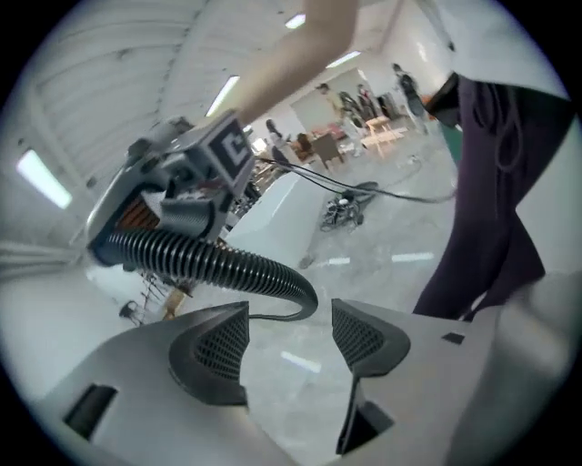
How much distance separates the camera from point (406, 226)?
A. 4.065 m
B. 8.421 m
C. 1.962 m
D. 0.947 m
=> D.
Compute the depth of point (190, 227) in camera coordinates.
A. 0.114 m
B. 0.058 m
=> A.
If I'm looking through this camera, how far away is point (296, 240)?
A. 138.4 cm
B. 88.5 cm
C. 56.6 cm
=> A.
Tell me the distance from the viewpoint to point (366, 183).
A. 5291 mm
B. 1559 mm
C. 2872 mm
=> B.
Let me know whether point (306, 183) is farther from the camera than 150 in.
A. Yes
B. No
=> B.
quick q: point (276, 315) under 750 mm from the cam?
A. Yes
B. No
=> B.
